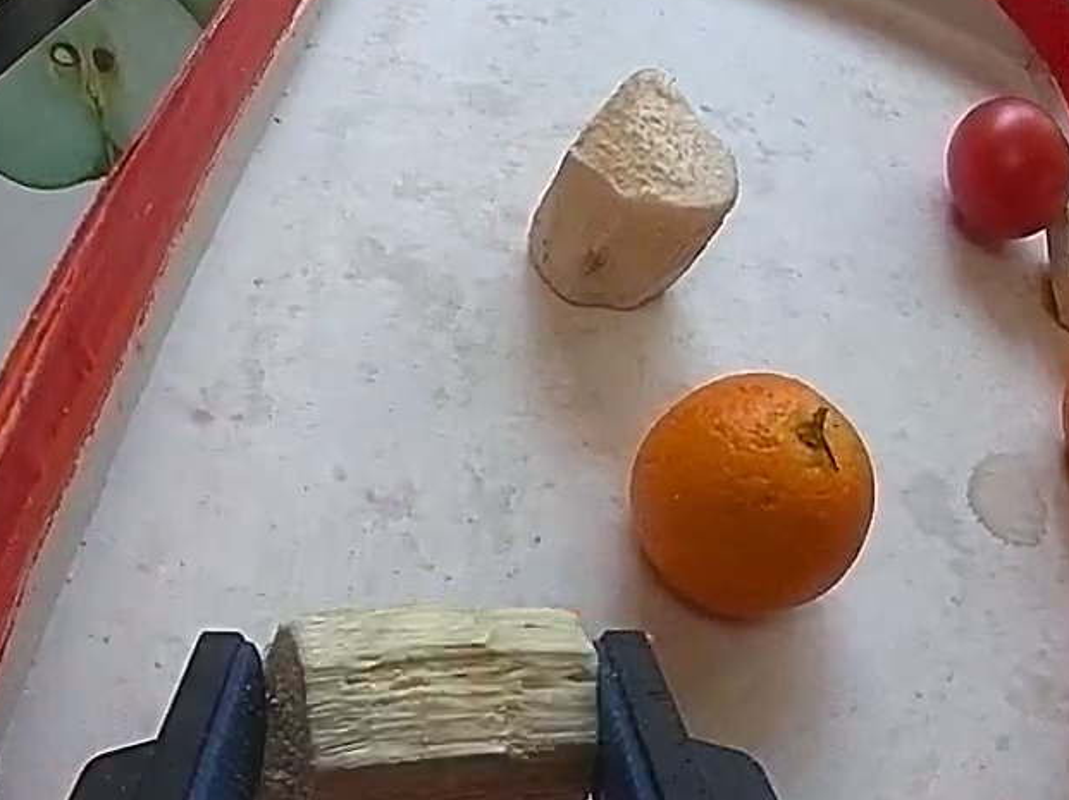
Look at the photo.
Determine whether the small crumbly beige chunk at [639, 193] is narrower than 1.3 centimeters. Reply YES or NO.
NO

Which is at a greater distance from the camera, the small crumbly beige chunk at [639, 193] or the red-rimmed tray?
small crumbly beige chunk

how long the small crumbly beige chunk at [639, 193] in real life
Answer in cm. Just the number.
4

